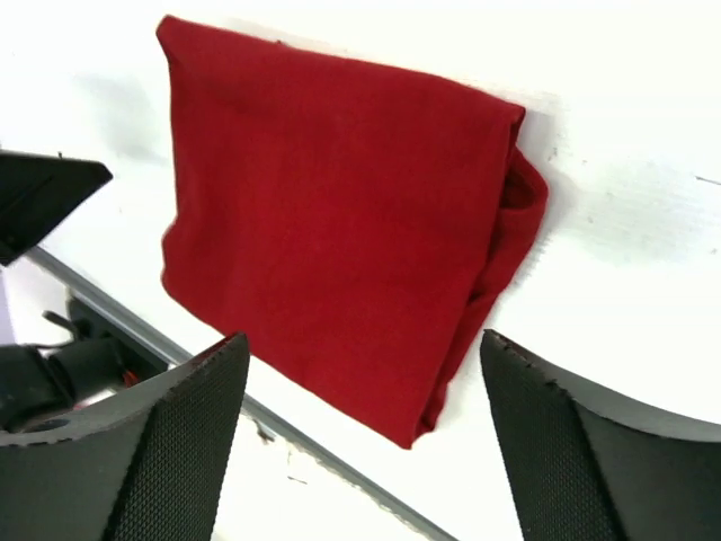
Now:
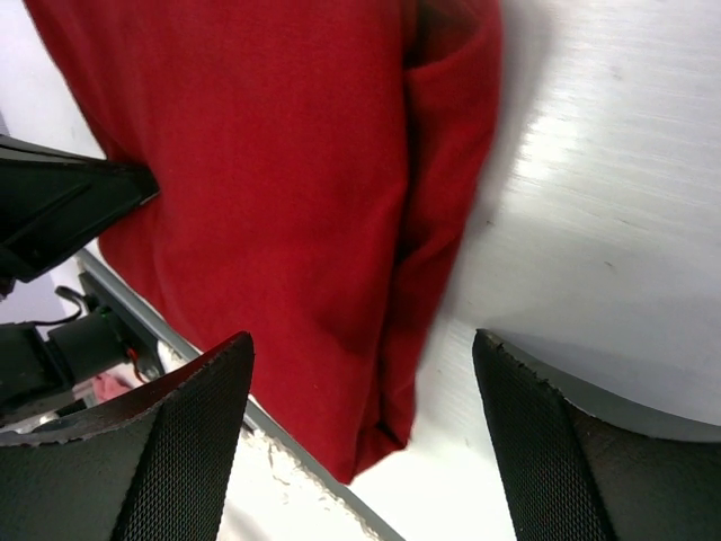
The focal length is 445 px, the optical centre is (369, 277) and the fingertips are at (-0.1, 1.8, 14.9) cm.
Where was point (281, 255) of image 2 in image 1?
[372, 295]
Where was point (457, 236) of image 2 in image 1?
[496, 296]
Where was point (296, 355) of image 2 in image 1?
[381, 362]
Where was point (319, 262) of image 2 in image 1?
[408, 301]
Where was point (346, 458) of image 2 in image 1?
[410, 431]
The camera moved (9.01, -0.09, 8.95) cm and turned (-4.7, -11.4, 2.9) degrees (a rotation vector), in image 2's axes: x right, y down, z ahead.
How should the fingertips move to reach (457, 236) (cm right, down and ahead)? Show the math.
In image 1: (496, 296)
Lens distortion: small
With the camera's turn undone = (496, 296) rotated by (4.7, 11.4, -2.9) degrees = (599, 250)
Parallax in x = 599 - 457 = 142 px
Pixels from centre = 599 - 369 = 230 px
Depth = (focal length × move right - pixels from centre × move ahead) / parallax = (445 × 9.01 - 230 × 8.95) / 142 = (4009.45 - 2058.5) / 142 = 1950.95 / 142 = 13.7 cm
Right of the camera = (x - centre x) × depth / focal length = (457 - 369) × 13.7 / 445 = 2.7 cm
Down from the camera = (y - centre y) × depth / focal length = (236 - 277) × 13.7 / 445 = -1.3 cm
Offset = (right, down, depth) - fingertips = (2.7, -1.3, 13.7) - (-0.1, 1.8, 14.9) = (2.8, -3.1, -1.2) cm
Is that point where the fingertips would close? no
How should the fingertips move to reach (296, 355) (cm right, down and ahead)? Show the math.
In image 1: (381, 362)
Lens distortion: small
With the camera's turn undone = (381, 362) rotated by (4.7, 11.4, -2.9) degrees = (474, 323)
Parallax in x = 474 - 296 = 178 px
Pixels from centre = 474 - 369 = 105 px
Depth = (focal length × move right - pixels from centre × move ahead) / parallax = (445 × 9.01 - 105 × 8.95) / 178 = (4009.45 - 939.75) / 178 = 3069.7 / 178 = 17.2 cm
Right of the camera = (x - centre x) × depth / focal length = (296 - 369) × 17.2 / 445 = -2.8 cm
Down from the camera = (y - centre y) × depth / focal length = (355 - 277) × 17.2 / 445 = 3.0 cm
Offset = (right, down, depth) - fingertips = (-2.8, 3.0, 17.2) - (-0.1, 1.8, 14.9) = (-2.7, 1.2, 2.3) cm
Is that point where the fingertips would close? no
